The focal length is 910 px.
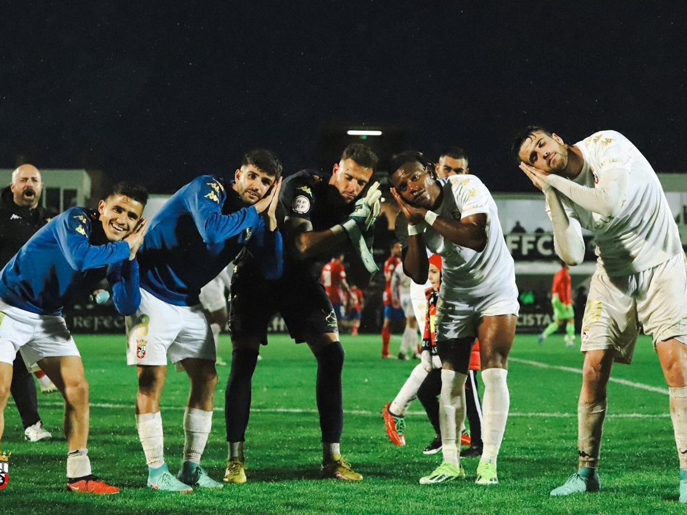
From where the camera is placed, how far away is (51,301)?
5.73m

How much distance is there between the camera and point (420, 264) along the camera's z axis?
5.84 m

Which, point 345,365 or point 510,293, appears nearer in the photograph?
point 510,293

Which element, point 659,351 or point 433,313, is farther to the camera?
point 433,313

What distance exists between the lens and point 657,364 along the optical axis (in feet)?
56.1

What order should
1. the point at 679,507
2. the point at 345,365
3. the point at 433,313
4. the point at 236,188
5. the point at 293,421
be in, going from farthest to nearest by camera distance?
1. the point at 345,365
2. the point at 293,421
3. the point at 433,313
4. the point at 236,188
5. the point at 679,507

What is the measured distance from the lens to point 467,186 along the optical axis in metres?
5.92

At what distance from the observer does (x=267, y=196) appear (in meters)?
5.79

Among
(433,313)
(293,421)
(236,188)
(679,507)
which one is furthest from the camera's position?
(293,421)

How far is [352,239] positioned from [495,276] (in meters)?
1.00

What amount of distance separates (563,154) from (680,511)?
2.13 m

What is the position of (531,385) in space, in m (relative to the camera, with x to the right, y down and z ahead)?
(2.74, 1.86, 13.18)

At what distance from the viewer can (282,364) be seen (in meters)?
17.3

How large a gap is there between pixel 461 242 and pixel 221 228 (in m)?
1.47

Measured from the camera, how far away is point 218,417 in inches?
377

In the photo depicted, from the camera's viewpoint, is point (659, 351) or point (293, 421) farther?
point (293, 421)

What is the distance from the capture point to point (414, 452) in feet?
24.2

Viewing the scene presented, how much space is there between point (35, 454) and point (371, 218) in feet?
10.9

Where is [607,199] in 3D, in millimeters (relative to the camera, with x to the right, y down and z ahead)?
(1521, -336, 5224)

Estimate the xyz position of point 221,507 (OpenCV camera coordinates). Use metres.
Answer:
(-0.69, 1.41, 5.12)

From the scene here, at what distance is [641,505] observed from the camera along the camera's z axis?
5.15 metres

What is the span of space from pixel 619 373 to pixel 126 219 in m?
11.2

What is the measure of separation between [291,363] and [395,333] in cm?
1553
